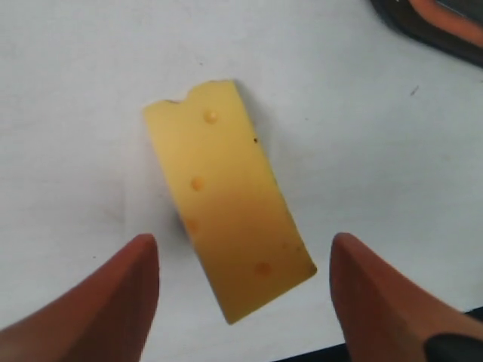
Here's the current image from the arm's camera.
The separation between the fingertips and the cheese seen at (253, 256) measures 1.2cm.
